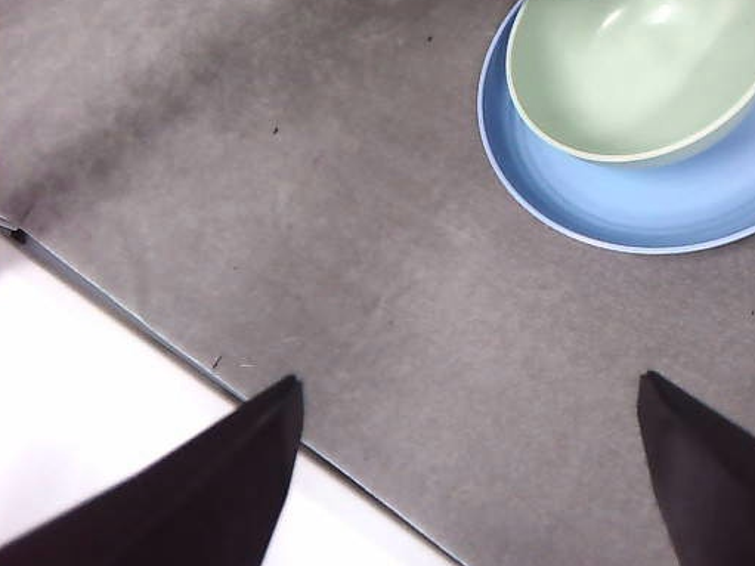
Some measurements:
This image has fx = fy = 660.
From the fingertips, the distance to the bowl near <643, 31> comes to 310 millimeters.
From the fingertips, the distance to the plate near <695, 200> comes to 258 millimeters.
